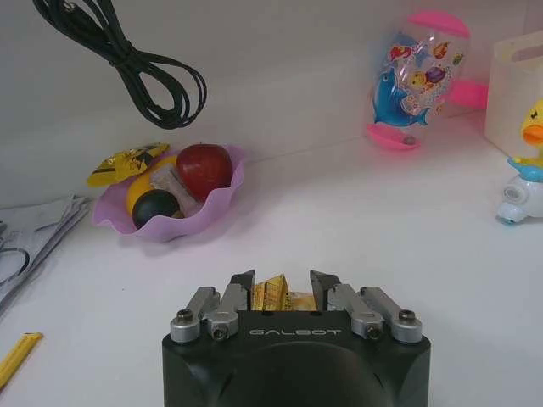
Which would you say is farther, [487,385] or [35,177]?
[35,177]

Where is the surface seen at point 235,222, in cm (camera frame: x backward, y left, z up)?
(-43.0, 4.1, -2.2)

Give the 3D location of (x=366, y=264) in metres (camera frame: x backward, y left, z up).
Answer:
(-0.319, -0.096, -0.056)

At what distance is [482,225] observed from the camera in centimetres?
32.5

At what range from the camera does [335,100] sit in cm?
51.2

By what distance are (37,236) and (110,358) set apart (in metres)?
0.286

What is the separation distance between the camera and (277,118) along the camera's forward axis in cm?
52.5

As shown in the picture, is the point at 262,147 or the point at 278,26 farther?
the point at 262,147

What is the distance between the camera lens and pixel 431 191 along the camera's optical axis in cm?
38.7

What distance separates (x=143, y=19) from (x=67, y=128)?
0.704ft

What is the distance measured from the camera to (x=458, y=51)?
38.9 cm

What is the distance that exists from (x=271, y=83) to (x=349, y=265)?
0.306 metres

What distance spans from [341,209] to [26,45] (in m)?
0.482

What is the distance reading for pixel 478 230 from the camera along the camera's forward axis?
32.0cm

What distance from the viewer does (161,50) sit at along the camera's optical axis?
1.526ft

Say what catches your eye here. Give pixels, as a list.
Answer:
- small yellow snack packet (271, 295)

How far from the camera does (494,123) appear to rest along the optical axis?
42.1cm

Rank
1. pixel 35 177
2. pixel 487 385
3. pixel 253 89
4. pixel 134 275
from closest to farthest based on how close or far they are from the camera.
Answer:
pixel 487 385 → pixel 134 275 → pixel 253 89 → pixel 35 177
